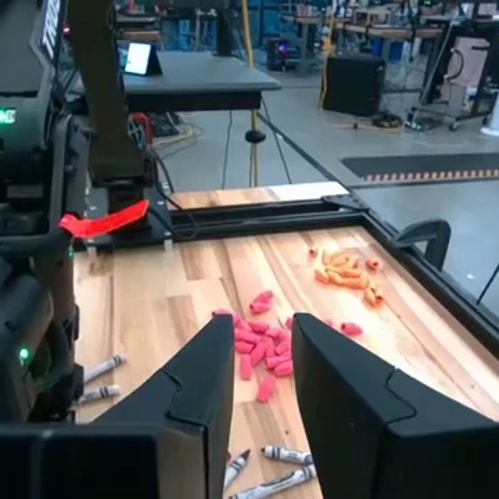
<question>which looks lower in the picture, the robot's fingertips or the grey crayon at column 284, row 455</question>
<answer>the grey crayon at column 284, row 455</answer>
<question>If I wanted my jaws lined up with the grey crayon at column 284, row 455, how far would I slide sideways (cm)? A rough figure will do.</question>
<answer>4 centimetres right</answer>
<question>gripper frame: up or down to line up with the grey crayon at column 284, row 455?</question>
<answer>down</answer>
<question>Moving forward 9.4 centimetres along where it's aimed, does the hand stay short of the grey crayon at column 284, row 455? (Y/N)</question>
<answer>Y</answer>
